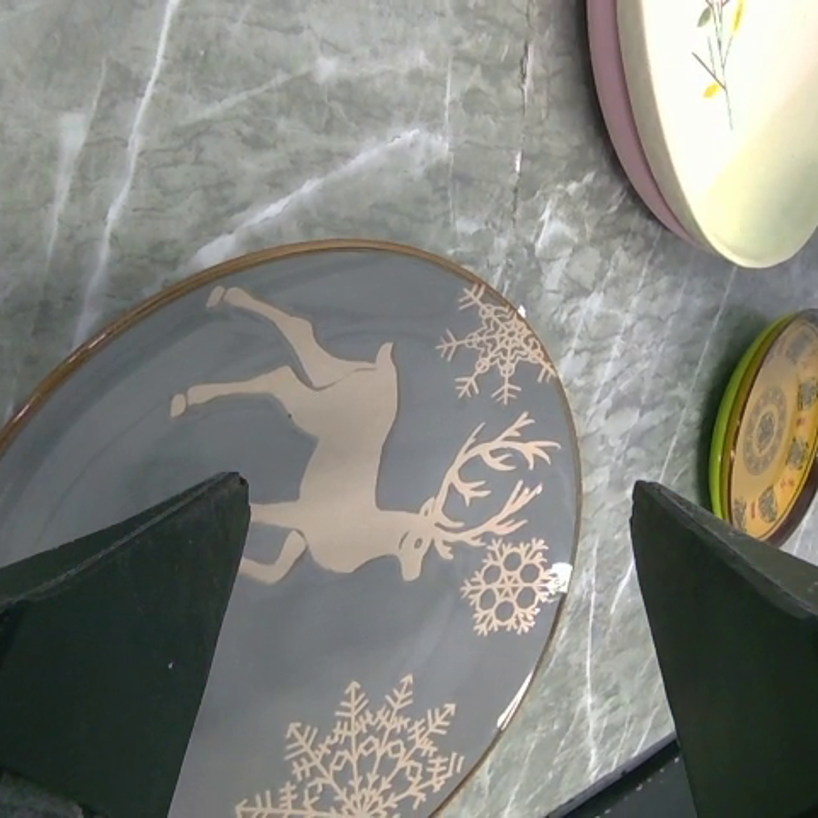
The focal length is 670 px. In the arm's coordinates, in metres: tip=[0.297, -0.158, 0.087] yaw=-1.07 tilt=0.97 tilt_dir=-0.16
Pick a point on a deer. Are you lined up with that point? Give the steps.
Deer: pixel (343, 404)
Where the gripper would land, going straight down: (297, 443)
Gap right in the image ≈ 0.015 m
Gap up in the image ≈ 0.010 m
Image right, in the arm's axes = (cos(yaw), sin(yaw)) = (cos(-1.07), sin(-1.07)) = (0.480, -0.877)
Image up, in the arm's axes = (-sin(yaw), cos(yaw)) = (0.877, 0.480)
Move = gap right × image right + gap up × image up = 0.015 × (0.480, -0.877) + 0.010 × (0.877, 0.480) = (0.016, -0.008) m
New position = tip + move = (0.297, -0.158) + (0.016, -0.008) = (0.313, -0.166) m
Length of the move = √(0.016² + (-0.008)²) = 0.018 m
Lined up (within 0.02 m)? 0.018 < 0.02, so yes
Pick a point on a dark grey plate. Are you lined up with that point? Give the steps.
Dark grey plate: pixel (358, 375)
Where the gripper would land, going straight down: (297, 443)
Gap right in the image ≈ 0.020 m
Gap up in the image ≈ 0.019 m
Image right, in the arm's axes = (cos(yaw), sin(yaw)) = (cos(-1.07), sin(-1.07)) = (0.480, -0.877)
Image up, in the arm's axes = (-sin(yaw), cos(yaw)) = (0.877, 0.480)
Move = gap right × image right + gap up × image up = 0.020 × (0.480, -0.877) + 0.019 × (0.877, 0.480) = (0.026, -0.008) m
New position = tip + move = (0.297, -0.158) + (0.026, -0.008) = (0.323, -0.166) m
Length of the move = √(0.026² + (-0.008)²) = 0.027 m
Lined up (within 0.02 m)? 0.027 ≥ 0.02, so no
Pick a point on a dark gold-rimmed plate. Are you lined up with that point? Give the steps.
Dark gold-rimmed plate: pixel (783, 413)
Where the gripper would land, going straight down: (297, 443)
Gap right in the image ≈ 0.331 m
Gap up in the image ≈ -0.027 m (measured in the arm's xy plane; from this camera angle, the point appears above the landing spot)
Image right, in the arm's axes = (cos(yaw), sin(yaw)) = (cos(-1.07), sin(-1.07)) = (0.480, -0.877)
Image up, in the arm's axes = (-sin(yaw), cos(yaw)) = (0.877, 0.480)
Move = gap right × image right + gap up × image up = 0.331 × (0.480, -0.877) + (-0.027) × (0.877, 0.480) = (0.135, -0.303) m
New position = tip + move = (0.297, -0.158) + (0.135, -0.303) = (0.432, -0.461) m
Length of the move = √(0.135² + (-0.303)²) = 0.332 m
Lined up (within 0.02 m)? 0.332 ≥ 0.02, so no
